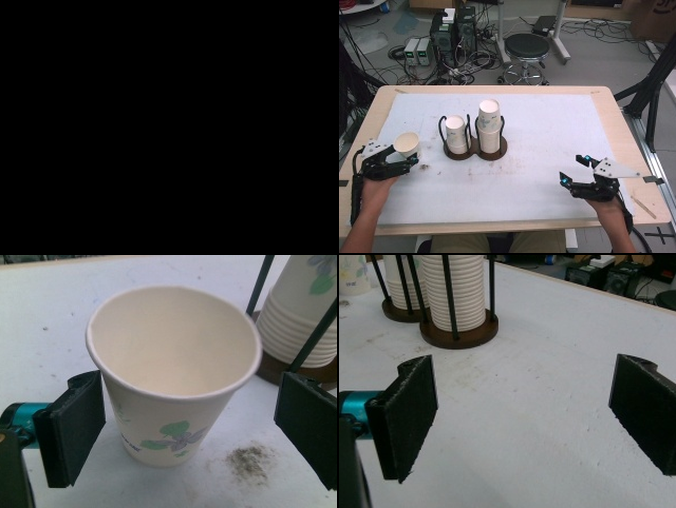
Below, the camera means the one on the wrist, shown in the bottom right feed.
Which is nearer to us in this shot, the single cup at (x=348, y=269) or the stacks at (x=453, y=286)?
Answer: stacks
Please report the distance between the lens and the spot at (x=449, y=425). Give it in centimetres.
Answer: 21.7
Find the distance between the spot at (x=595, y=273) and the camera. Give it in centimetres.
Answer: 160.7
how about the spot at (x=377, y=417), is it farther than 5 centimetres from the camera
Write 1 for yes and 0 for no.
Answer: 1
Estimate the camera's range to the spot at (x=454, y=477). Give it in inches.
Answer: 7.1
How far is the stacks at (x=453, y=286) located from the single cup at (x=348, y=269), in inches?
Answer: 9.7
